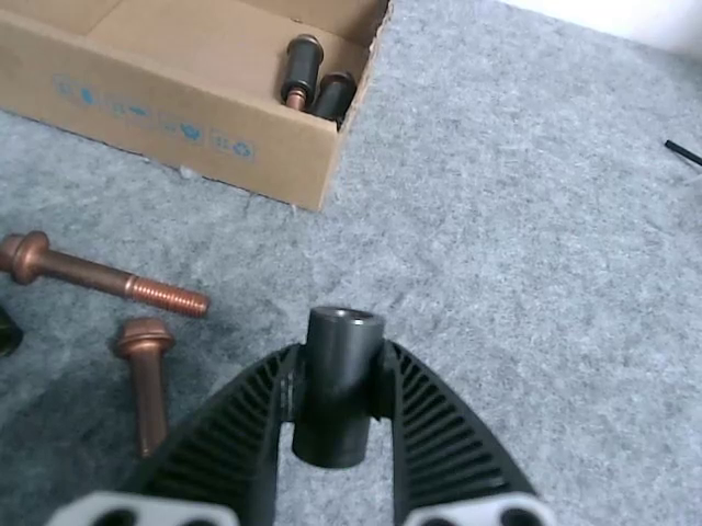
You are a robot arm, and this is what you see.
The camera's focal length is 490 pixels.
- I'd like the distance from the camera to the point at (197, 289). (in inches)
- Depth: 7.8 inches.
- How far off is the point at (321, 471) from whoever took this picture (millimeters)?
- It's roughly 170 millimeters from the lens.
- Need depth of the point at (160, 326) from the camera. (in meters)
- Looks like 0.176 meters.
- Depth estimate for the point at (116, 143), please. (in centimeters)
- Estimated at 22.4 centimeters.
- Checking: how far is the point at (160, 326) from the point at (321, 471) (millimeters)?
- My estimate is 76 millimeters.
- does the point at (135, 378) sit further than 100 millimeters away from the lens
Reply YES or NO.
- YES
